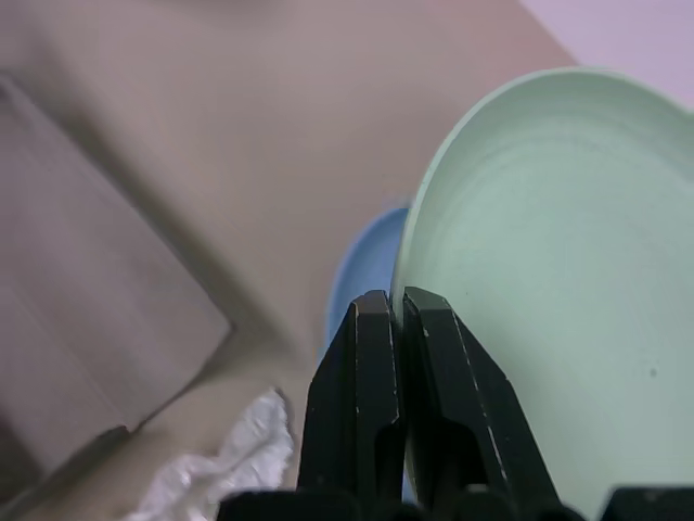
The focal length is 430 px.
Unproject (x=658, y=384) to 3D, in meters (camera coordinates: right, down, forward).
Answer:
(0.106, 0.042, 0.141)

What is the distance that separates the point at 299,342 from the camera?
204 mm

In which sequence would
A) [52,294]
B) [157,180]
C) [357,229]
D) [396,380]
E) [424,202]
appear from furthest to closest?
[357,229]
[157,180]
[52,294]
[424,202]
[396,380]

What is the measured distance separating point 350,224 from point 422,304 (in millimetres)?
170

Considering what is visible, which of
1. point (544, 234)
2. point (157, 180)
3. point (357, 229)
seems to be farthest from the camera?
point (357, 229)

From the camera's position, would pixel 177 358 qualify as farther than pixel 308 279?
No

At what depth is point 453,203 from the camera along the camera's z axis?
0.13 meters

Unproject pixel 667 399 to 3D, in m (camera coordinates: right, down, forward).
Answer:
(0.108, 0.047, 0.140)

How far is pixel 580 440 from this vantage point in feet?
0.42

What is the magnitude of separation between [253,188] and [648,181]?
181mm

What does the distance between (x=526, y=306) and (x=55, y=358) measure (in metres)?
0.17

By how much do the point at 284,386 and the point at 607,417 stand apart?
0.407 feet

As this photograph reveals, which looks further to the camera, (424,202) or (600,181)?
(600,181)

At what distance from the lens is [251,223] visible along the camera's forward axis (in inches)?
8.81

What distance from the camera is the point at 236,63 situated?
27.2cm

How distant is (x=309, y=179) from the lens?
0.25 metres

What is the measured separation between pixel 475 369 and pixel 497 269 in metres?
0.07

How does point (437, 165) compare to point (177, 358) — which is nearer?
point (437, 165)

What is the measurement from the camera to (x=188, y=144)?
9.04 inches

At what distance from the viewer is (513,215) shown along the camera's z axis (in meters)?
0.14

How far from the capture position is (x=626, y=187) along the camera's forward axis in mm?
155

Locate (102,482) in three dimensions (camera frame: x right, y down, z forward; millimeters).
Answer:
(-84, 79, 149)

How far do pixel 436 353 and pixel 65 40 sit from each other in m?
0.26
